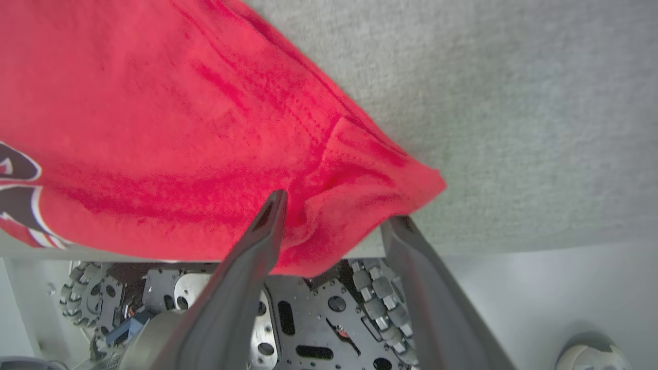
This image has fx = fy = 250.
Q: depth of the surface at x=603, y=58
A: Roughly 0.073 m
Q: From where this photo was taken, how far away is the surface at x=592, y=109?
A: Roughly 0.078 m
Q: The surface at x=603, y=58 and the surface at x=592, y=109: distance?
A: Roughly 0.016 m
